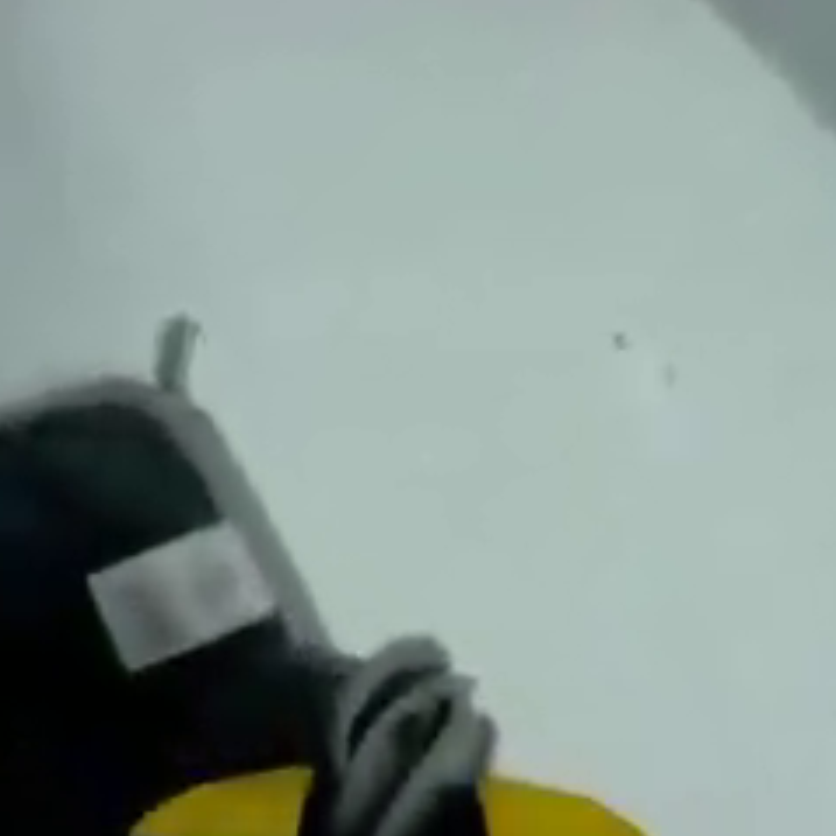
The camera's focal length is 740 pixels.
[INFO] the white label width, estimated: 3.3 cm
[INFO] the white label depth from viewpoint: 20.2 cm
